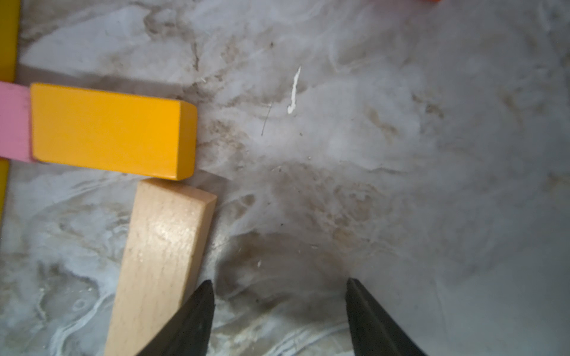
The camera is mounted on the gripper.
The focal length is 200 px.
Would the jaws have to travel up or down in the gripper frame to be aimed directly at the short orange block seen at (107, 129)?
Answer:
Go up.
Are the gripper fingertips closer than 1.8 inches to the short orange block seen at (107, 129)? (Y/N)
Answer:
N.
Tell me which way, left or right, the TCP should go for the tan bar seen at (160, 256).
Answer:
Left, I think.
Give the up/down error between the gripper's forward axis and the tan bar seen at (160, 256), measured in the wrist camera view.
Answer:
Moving 0.9 inches up aligns it.
